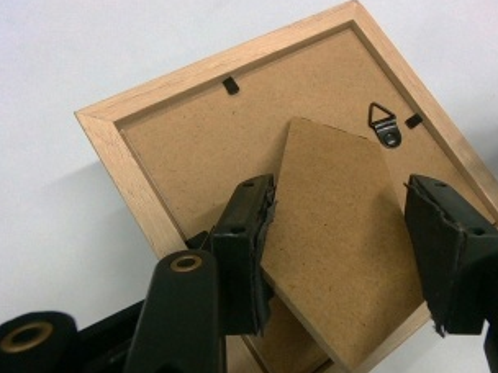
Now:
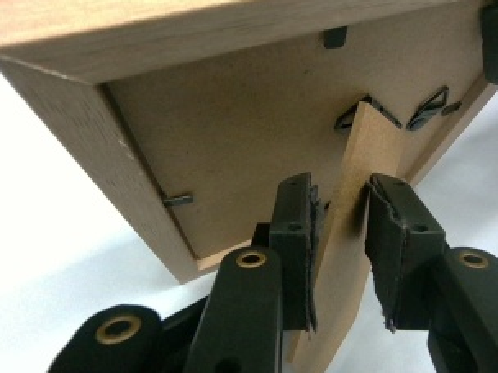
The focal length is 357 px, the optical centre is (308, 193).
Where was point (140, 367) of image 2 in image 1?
on the gripper
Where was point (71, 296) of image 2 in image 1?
out of view
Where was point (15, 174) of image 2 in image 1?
[3, 237]
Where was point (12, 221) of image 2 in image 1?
out of view
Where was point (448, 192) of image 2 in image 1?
out of view
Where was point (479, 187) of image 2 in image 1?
out of view
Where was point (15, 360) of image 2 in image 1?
out of view
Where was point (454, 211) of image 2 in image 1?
out of view
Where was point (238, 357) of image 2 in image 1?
on the gripper
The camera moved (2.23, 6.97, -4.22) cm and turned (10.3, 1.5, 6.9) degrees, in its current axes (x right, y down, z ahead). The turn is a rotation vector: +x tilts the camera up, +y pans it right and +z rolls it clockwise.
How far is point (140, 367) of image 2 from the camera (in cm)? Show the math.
In image 1: it moves with the camera, so can't triangulate
Estimated depth ≈ 4.0 cm
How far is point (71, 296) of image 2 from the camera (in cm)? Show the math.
In image 1: out of view, so can't triangulate
Estimated depth ≈ 14.2 cm
